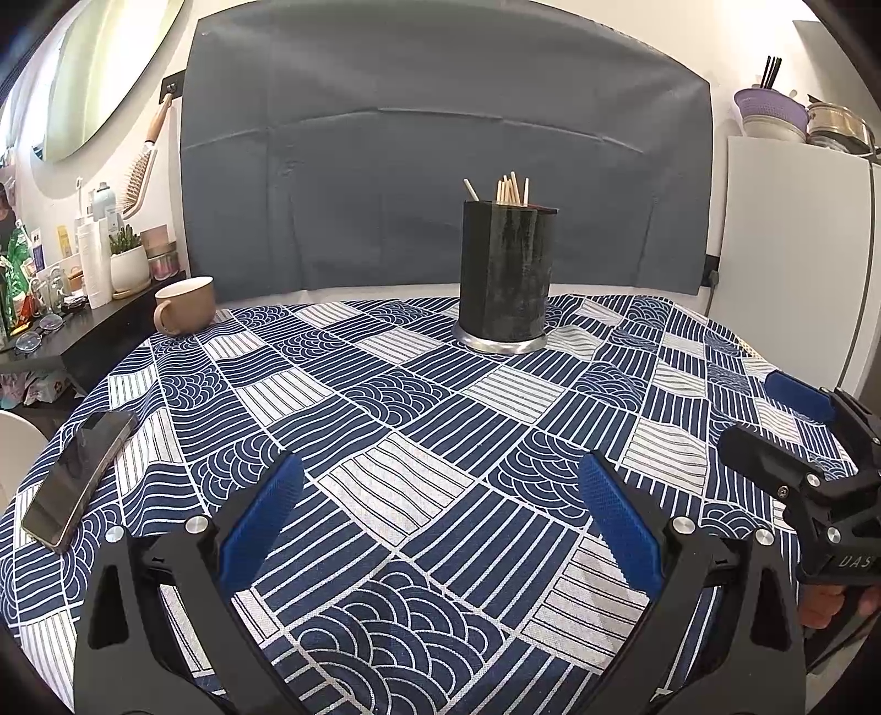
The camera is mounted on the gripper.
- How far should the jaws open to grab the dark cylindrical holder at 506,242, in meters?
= 0.101
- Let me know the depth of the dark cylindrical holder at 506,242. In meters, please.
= 0.329
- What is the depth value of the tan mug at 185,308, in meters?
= 0.374
